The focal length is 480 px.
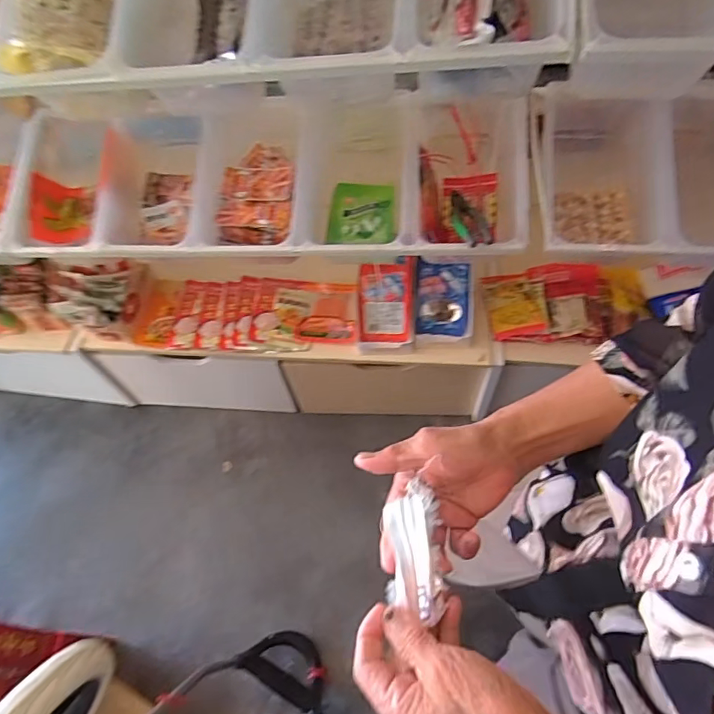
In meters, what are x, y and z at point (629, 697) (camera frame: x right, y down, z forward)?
(0.174, 0.219, 0.308)

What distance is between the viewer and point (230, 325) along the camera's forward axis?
113.4cm

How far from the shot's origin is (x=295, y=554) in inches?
47.65

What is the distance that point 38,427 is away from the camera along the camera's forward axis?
142.2 centimetres

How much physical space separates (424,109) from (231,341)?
636 millimetres

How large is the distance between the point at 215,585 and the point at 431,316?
831 mm

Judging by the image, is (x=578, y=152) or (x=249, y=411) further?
(x=249, y=411)

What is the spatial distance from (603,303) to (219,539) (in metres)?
1.081

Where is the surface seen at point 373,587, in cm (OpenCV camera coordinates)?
(4.1, 55.8, 116.5)

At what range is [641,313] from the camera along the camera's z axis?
1.038m

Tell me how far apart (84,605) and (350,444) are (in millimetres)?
771

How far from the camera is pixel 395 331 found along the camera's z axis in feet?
3.555

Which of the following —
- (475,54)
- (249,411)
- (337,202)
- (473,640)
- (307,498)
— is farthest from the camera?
(249,411)

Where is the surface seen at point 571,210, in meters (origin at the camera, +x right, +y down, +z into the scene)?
(0.386, -0.263, 0.864)

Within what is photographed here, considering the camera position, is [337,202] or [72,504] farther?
[72,504]

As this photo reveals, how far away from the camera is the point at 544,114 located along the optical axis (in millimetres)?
927

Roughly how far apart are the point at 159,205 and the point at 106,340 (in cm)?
35.7

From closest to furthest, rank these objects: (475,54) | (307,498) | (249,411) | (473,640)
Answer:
(475,54) → (473,640) → (307,498) → (249,411)

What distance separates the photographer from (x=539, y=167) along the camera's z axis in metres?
1.005

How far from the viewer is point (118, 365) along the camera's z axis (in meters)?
1.235

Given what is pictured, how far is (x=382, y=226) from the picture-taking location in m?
0.954

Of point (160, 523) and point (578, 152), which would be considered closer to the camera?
point (578, 152)

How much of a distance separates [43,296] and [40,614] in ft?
2.567
